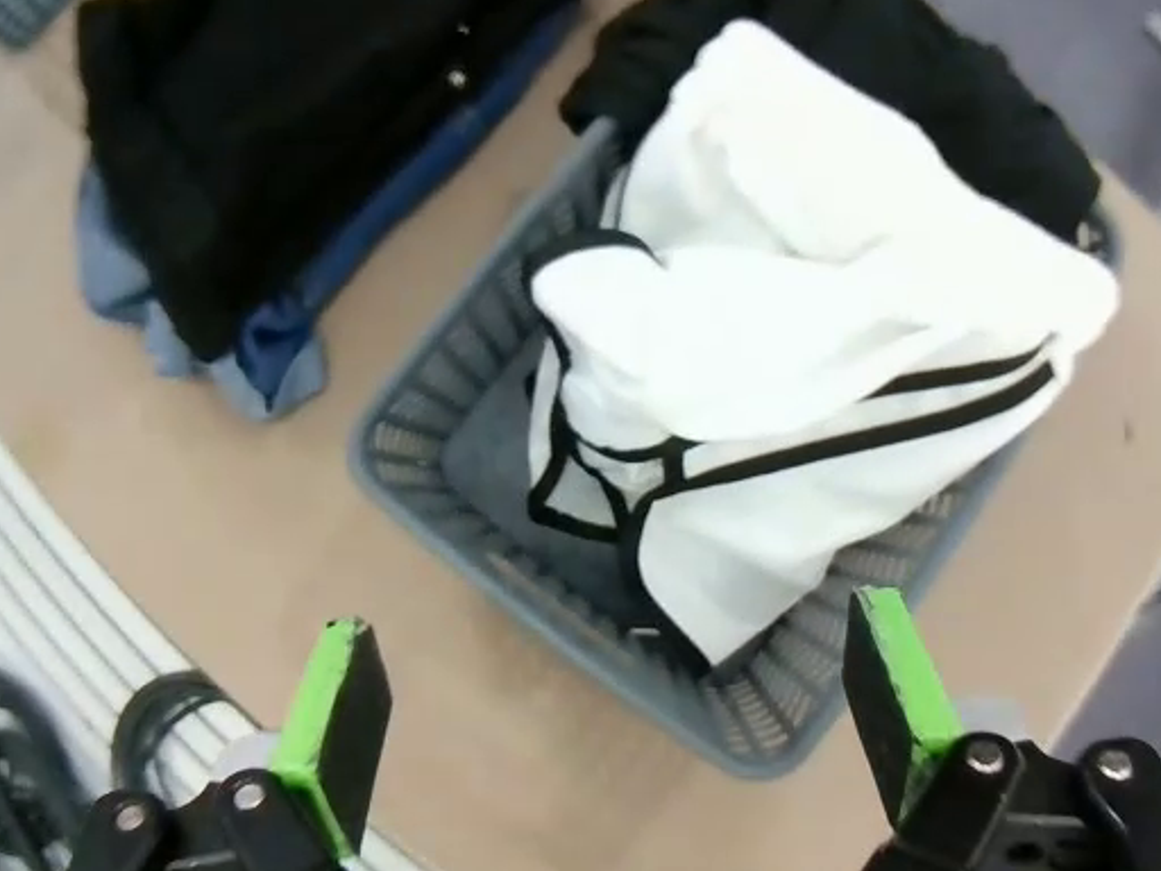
Which side edge of the image, left or right, would the black garment at (257, 89) reach first if pushed sideways along the shortest route out?
Left.
Facing the lens head-on, would the black garment at (257, 89) be off to your left or right?
Right.
If the white garment at (776, 314) swapped spots with whatever lies at the centre of the frame, would the centre item head right or left?
Right.
